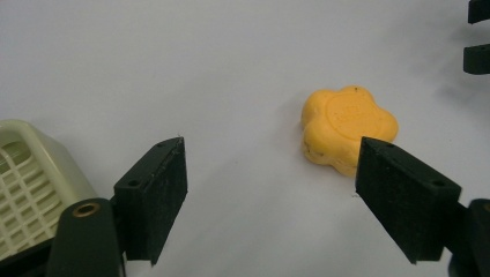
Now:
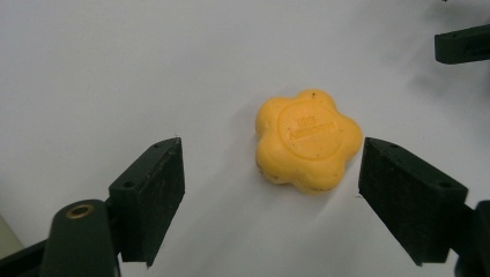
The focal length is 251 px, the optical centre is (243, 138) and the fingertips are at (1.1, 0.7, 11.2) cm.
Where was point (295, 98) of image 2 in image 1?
[340, 91]
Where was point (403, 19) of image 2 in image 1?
[431, 38]
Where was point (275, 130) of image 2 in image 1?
[324, 114]
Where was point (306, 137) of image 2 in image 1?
[351, 122]
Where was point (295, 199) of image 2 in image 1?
[333, 180]
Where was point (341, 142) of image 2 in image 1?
[380, 128]
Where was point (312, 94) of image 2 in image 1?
[355, 88]
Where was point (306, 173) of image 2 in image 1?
[350, 151]
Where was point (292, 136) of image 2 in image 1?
[339, 120]
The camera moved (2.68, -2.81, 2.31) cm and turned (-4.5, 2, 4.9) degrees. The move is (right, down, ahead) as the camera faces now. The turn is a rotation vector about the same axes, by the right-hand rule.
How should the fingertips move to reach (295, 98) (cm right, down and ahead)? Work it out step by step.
In image 1: (340, 91)
Lens distortion: small
Without the rotation = (340, 91) rotated by (4.5, -2, -4.9) degrees = (327, 63)
Parallax in y = 63 − 98 = -35 px
Pixels from centre = 63 − 138 = -75 px
Depth = (focal length × move down − pixels from centre × move ahead) ÷ parallax = (251 × (-2.81) − (-75) × 2.31) ÷ (-35) = (-705.31 − (-173.25)) ÷ (-35) = -532.06 ÷ (-35) = 15.2 cm
Right of the camera = (x − centre x) × depth ÷ focal length = (295 − 243) × 15.2 ÷ 251 = 3.1 cm
Down from the camera = (y − centre y) × depth ÷ focal length = (98 − 138) × 15.2 ÷ 251 = -2.4 cm
Offset = (right, down, depth) − fingertips = (3.1, -2.4, 15.2) − (1.1, 0.7, 11.2) = (2.0, -3.1, 4.0) cm
Between the fingers? no
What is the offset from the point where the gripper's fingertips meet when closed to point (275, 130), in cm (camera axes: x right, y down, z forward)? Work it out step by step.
In image 1: (324, 114)
Lens distortion: small
Without the rotation = (324, 114) rotated by (4.5, -2, -4.9) degrees = (312, 88)
Parallax in y = 88 − 130 = -42 px
Pixels from centre = 88 − 138 = -50 px
Depth = (focal length × move down − pixels from centre × move ahead) ÷ parallax = (251 × (-2.81) − (-50) × 2.31) ÷ (-42) = (-705.31 − (-115.5)) ÷ (-42) = -589.81 ÷ (-42) = 14.0 cm
Right of the camera = (x − centre x) × depth ÷ focal length = (275 − 243) × 14.0 ÷ 251 = 1.8 cm
Down from the camera = (y − centre y) × depth ÷ focal length = (130 − 138) × 14.0 ÷ 251 = -0.4 cm
Offset = (right, down, depth) − fingertips = (1.8, -0.4, 14.0) − (1.1, 0.7, 11.2) = (0.7, -1.1, 2.8) cm
Between the fingers? no
